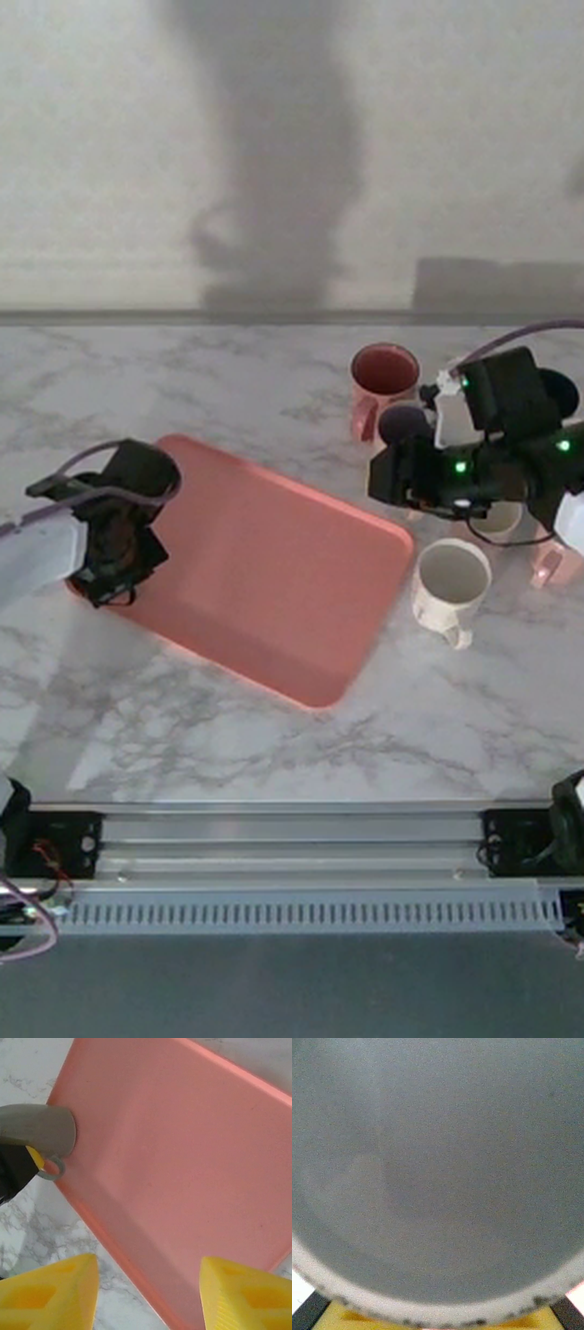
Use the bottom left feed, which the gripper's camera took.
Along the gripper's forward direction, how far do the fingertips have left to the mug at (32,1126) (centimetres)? 28.3 cm from the fingertips.
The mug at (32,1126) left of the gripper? yes
